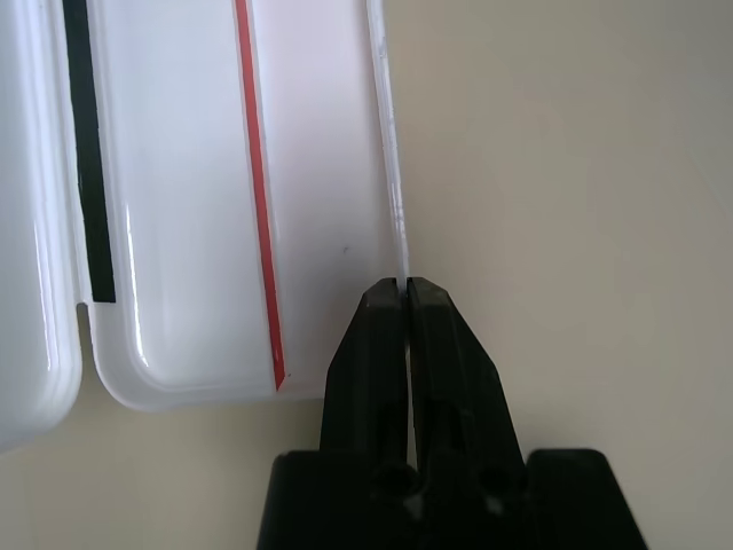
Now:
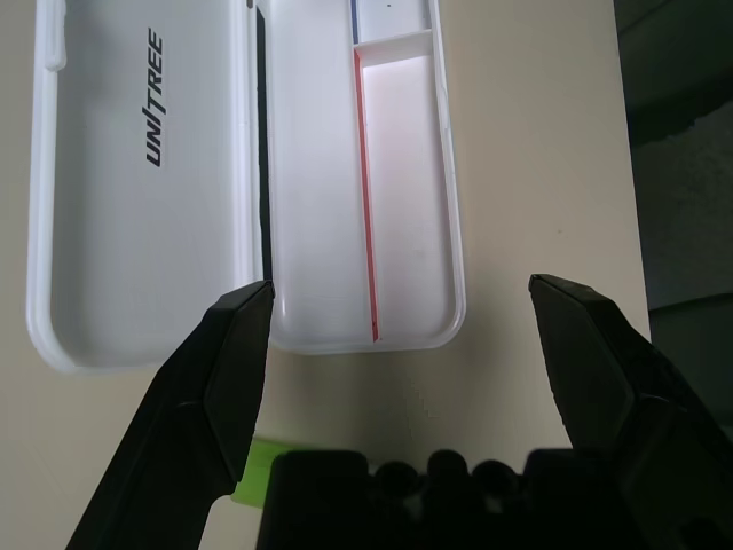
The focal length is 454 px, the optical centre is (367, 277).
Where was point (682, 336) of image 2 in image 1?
out of view
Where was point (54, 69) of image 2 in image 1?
out of view
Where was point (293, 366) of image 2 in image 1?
hidden
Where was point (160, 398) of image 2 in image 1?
on the gripper
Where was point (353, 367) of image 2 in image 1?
hidden
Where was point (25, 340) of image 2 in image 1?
out of view
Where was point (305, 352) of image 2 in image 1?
hidden
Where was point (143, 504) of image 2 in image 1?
on the gripper
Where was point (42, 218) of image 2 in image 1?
out of view
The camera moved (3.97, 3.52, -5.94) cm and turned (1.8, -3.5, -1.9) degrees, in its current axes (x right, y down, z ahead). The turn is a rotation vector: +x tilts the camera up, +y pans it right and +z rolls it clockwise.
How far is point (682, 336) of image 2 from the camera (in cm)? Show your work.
In image 1: out of view, so can't triangulate
Estimated depth: about 32.1 cm
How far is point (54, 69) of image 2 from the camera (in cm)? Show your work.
In image 1: out of view, so can't triangulate
Estimated depth: about 12.6 cm
